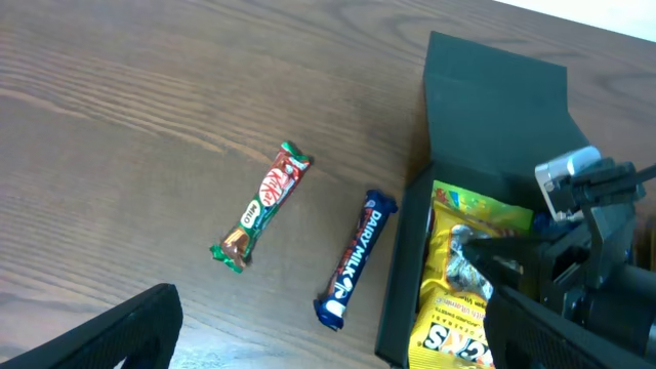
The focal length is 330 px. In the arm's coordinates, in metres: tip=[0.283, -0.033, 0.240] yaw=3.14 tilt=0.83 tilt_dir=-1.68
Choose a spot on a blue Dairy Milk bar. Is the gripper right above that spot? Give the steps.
Blue Dairy Milk bar: pixel (353, 260)
Going straight down, the gripper lands at: (299, 308)
Offset right in the picture: about 0.050 m
Offset up in the picture: about 0.043 m
Picture right, in the arm's axes = (cos(yaw), sin(yaw)) = (cos(3.14), sin(3.14)) = (-1.000, 0.002)
Picture up, in the arm's axes = (-sin(yaw), cos(yaw)) = (-0.002, -1.000)
Move = offset right * picture right + offset up * picture up = 0.050 * (-1.000, 0.002) + 0.043 * (-0.002, -1.000) = (-0.050, -0.043) m
New position = tip + move = (0.283, -0.033) + (-0.050, -0.043) = (0.233, -0.076) m
Length of the move = sqrt((-0.050)^2 + (-0.043)^2) = 0.066 m
Lined up (within 0.02 m)? 0.066 >= 0.02, so no
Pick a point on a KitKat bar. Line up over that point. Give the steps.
KitKat bar: pixel (260, 205)
Going straight down, the gripper lands at: (299, 308)
Offset right in the picture: about -0.042 m
Offset up in the picture: about 0.096 m
Picture right, in the arm's axes = (cos(yaw), sin(yaw)) = (cos(3.14), sin(3.14)) = (-1.000, 0.002)
Picture up, in the arm's axes = (-sin(yaw), cos(yaw)) = (-0.002, -1.000)
Move = offset right * picture right + offset up * picture up = -0.042 * (-1.000, 0.002) + 0.096 * (-0.002, -1.000) = (0.042, -0.096) m
New position = tip + move = (0.283, -0.033) + (0.042, -0.096) = (0.325, -0.129) m
Length of the move = sqrt(0.042^2 + (-0.096)^2) = 0.105 m
Lined up already (within 0.02 m)? 0.105 >= 0.02, so no
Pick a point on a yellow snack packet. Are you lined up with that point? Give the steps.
Yellow snack packet: pixel (450, 338)
Going straight down, the gripper lands at: (299, 308)
Offset right in the picture: about 0.114 m
Offset up in the picture: about -0.022 m
Picture right, in the arm's axes = (cos(yaw), sin(yaw)) = (cos(3.14), sin(3.14)) = (-1.000, 0.002)
Picture up, in the arm's axes = (-sin(yaw), cos(yaw)) = (-0.002, -1.000)
Move = offset right * picture right + offset up * picture up = 0.114 * (-1.000, 0.002) + (-0.022) * (-0.002, -1.000) = (-0.114, 0.022) m
New position = tip + move = (0.283, -0.033) + (-0.114, 0.022) = (0.169, -0.011) m
Length of the move = sqrt((-0.114)^2 + 0.022^2) = 0.116 m
Lined up (within 0.02 m)? 0.116 >= 0.02, so no
